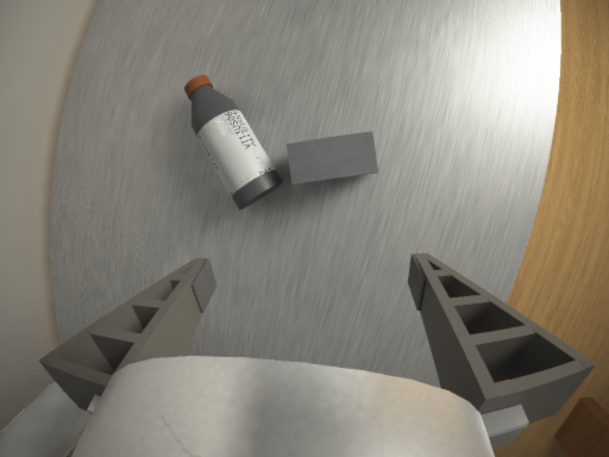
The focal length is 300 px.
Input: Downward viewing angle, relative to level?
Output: 78°
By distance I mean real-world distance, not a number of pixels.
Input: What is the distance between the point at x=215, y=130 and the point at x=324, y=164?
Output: 112 mm
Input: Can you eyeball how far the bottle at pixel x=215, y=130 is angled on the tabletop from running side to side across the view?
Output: 58°
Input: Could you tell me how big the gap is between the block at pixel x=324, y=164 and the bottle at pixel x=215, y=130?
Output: 15 mm
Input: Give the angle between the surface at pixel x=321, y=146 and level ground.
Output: 0°
